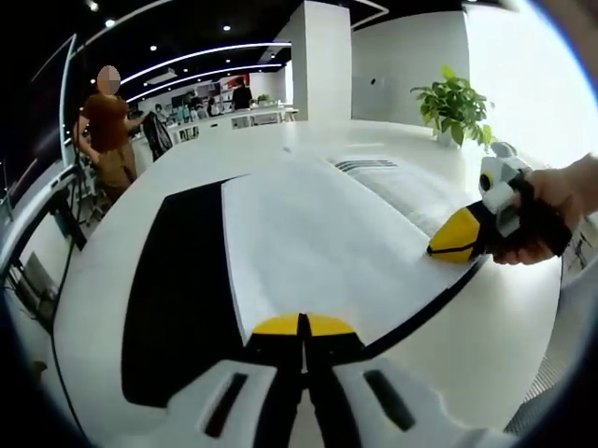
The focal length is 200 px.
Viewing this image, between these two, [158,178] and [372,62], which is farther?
[372,62]

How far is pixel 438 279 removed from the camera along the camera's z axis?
0.421 feet

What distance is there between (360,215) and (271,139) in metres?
0.480

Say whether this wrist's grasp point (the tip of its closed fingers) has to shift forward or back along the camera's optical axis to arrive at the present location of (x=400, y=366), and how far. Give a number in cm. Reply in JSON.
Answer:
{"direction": "back", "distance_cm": 2.9}

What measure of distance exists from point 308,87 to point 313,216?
2.807m

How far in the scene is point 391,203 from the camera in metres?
0.220

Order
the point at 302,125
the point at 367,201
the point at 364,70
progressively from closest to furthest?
the point at 367,201, the point at 302,125, the point at 364,70

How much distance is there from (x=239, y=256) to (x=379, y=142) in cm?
55.4

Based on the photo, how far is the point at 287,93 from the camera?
17.868 feet

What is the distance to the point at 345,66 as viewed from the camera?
2212 mm

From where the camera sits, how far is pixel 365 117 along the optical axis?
307.4 centimetres

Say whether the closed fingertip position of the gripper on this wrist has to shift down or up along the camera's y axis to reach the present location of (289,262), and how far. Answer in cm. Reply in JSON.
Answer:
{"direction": "up", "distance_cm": 2.6}

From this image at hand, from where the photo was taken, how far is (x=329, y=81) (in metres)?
2.306

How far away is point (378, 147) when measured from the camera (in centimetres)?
47.6

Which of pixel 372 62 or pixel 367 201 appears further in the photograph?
pixel 372 62

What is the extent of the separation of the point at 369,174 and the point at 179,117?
233.15 inches

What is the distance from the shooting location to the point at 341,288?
0.137 meters

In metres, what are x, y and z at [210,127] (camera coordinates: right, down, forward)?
(-1.039, -1.107, 1.887)

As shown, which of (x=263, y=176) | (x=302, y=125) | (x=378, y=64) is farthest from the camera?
(x=378, y=64)

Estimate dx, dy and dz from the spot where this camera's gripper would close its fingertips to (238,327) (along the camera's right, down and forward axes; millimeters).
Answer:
(-46, 12, 0)

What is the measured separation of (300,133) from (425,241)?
22.99 inches

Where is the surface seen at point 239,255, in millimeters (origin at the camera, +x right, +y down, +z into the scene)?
(-56, 28, 171)

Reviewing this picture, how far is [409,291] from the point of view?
12.6 cm

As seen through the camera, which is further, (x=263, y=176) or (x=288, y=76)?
(x=288, y=76)

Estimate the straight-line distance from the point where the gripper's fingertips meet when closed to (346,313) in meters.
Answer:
0.027

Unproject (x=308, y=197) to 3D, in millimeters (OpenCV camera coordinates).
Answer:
(9, -33, 244)

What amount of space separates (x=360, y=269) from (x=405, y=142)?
62.1 cm
